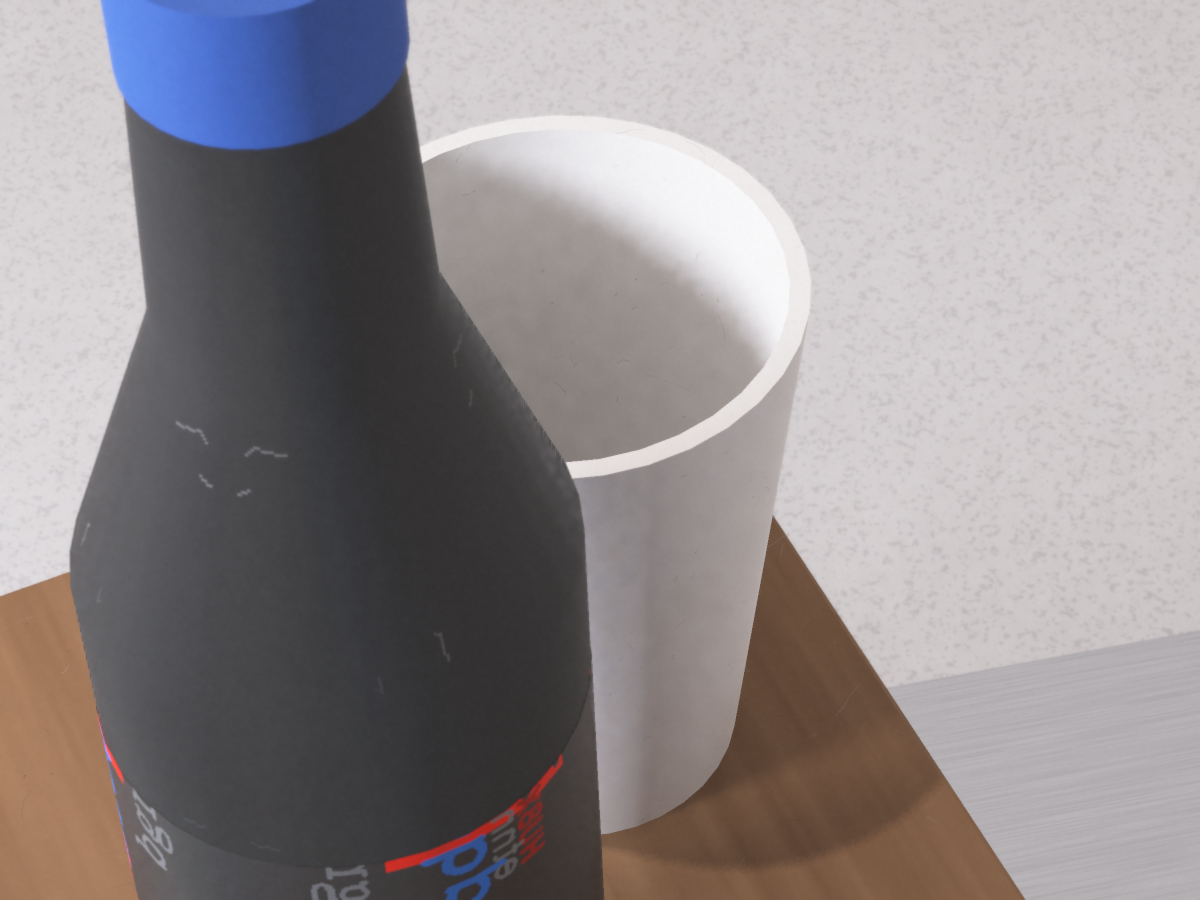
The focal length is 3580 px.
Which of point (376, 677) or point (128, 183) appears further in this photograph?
point (128, 183)

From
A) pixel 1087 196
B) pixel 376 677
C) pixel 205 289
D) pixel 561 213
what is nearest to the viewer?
pixel 205 289

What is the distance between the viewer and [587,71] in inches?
72.70

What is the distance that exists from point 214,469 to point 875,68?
4.870 feet

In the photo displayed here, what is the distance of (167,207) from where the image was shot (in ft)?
1.185

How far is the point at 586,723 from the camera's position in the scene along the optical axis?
1.416 feet

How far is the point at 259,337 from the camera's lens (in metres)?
0.369

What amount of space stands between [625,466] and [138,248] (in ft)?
4.310

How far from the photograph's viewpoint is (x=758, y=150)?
5.914 feet

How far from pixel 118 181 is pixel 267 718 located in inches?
56.35

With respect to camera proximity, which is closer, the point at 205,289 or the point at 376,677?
the point at 205,289

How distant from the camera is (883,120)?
71.45 inches

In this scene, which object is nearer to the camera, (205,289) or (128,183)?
(205,289)

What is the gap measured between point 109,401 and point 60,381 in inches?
1.12

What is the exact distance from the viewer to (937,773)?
56.2 centimetres

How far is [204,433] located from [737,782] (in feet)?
0.657

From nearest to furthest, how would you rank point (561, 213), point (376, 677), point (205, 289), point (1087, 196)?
point (205, 289) < point (376, 677) < point (561, 213) < point (1087, 196)

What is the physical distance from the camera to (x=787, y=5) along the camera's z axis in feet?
6.156

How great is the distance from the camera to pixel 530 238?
21.16 inches

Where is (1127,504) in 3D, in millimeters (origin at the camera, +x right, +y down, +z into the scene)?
(241, 25, 1636)

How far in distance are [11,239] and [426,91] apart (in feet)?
0.746

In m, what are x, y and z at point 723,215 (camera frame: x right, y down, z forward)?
(0.018, -0.034, 0.521)

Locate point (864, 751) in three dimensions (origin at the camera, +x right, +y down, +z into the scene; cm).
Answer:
(4.2, 4.8, 56.6)
